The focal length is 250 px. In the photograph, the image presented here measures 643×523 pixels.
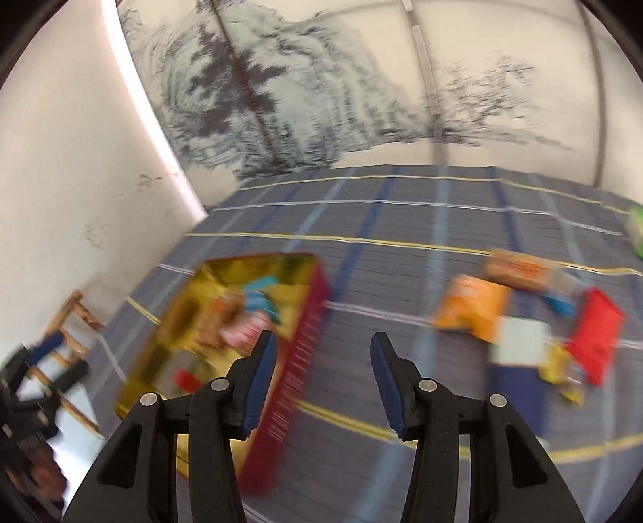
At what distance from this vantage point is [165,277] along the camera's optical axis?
1.396 feet

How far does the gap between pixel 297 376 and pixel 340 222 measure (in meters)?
0.255

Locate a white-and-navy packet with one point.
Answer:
[519, 355]

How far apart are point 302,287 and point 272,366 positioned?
0.622 feet

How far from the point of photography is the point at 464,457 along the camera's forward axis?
11.2cm

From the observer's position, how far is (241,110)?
649mm

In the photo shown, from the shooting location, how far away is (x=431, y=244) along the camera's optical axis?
28.8cm

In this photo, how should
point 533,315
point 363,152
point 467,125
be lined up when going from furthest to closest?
point 363,152 → point 467,125 → point 533,315

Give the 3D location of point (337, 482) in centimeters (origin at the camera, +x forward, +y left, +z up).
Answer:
(12.6, -1.2, -15.8)

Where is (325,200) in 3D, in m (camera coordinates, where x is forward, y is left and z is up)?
(0.459, -0.007, 0.115)

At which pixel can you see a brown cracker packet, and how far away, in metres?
(519, 269), 0.194 metres

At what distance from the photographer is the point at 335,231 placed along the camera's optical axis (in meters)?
0.367

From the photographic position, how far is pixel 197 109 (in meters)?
0.675

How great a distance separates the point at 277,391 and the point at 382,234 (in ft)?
0.804

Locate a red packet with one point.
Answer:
(596,334)

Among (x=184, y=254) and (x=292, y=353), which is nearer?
(x=292, y=353)

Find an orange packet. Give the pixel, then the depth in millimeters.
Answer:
(471, 308), 171 millimeters

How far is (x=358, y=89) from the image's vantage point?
521 mm

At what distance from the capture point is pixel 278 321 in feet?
0.862

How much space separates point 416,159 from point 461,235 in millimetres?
399

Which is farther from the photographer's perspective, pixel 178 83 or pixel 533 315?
pixel 178 83
